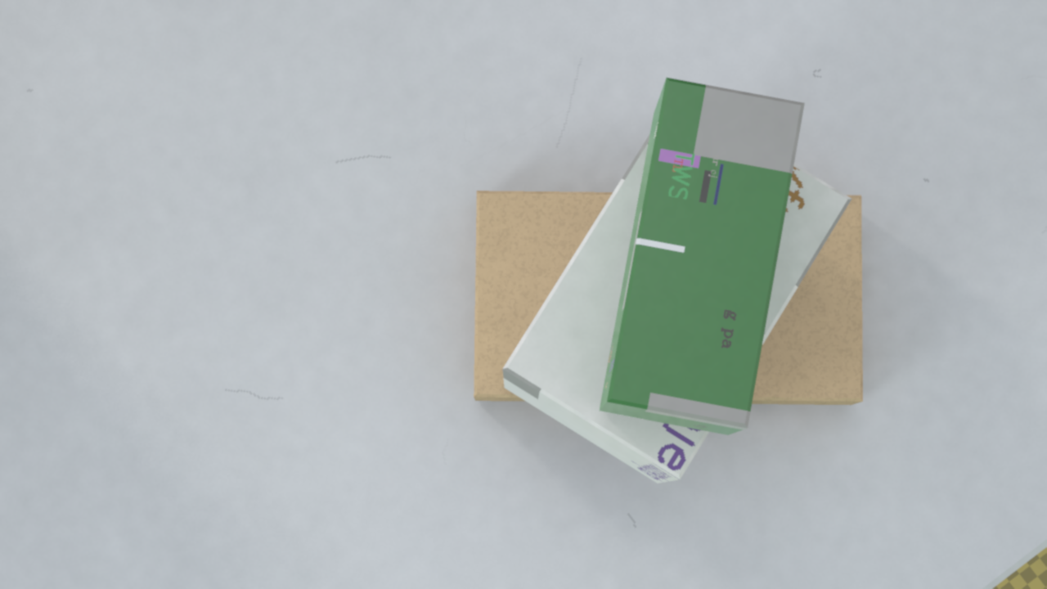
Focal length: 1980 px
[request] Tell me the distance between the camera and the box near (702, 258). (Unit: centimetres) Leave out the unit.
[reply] 41.1
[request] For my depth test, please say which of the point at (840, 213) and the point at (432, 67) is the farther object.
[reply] point at (432, 67)
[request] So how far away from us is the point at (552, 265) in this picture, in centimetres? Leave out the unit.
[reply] 52.4
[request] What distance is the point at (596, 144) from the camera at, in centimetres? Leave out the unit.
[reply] 54.8
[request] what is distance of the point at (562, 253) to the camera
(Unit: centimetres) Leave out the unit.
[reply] 52.5
